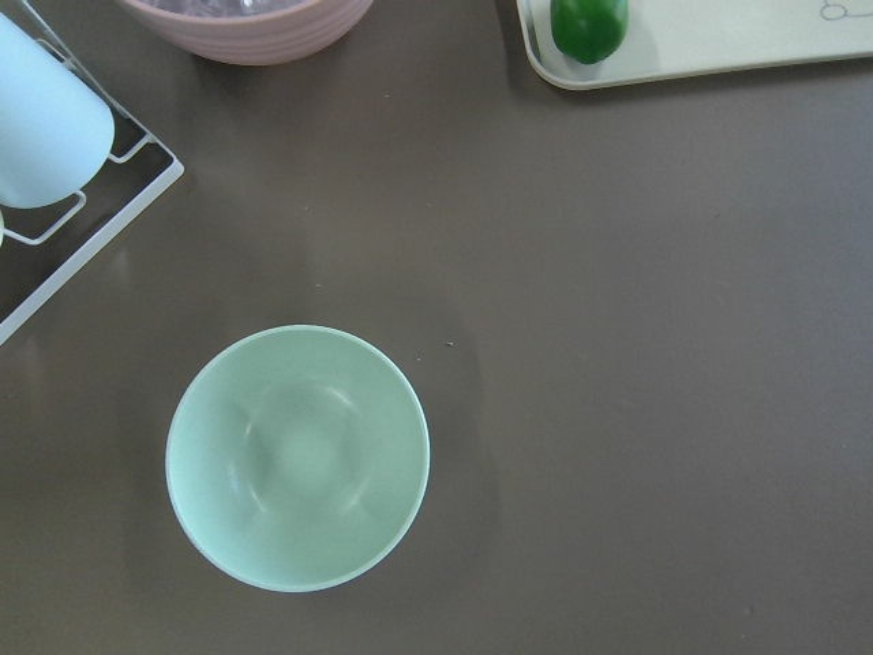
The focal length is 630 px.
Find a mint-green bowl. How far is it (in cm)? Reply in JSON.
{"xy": [296, 456], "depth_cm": 37.8}
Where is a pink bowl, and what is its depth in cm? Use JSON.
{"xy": [246, 21], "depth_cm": 33.0}
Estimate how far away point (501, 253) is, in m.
0.409
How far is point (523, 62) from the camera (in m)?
0.437
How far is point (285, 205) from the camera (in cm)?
41.1
